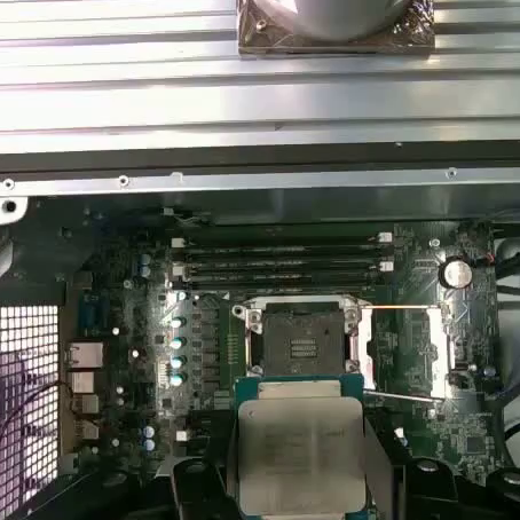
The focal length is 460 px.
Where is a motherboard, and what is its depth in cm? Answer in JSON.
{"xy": [191, 306], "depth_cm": 33.5}
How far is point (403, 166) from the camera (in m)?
0.19
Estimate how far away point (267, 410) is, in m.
0.15
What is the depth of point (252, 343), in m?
0.33
